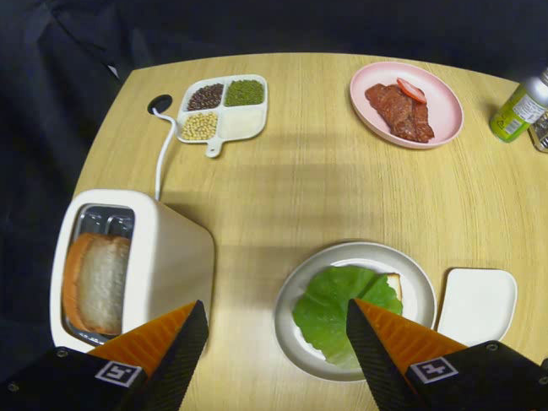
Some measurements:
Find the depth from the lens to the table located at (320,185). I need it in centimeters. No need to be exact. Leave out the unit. 39
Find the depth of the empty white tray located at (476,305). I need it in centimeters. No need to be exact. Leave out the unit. 29
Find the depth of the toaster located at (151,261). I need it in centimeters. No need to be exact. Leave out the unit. 21
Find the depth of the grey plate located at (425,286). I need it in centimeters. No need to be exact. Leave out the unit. 30
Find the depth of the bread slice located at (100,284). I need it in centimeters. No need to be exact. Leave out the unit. 20
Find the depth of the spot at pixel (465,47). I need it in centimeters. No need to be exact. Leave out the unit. 42
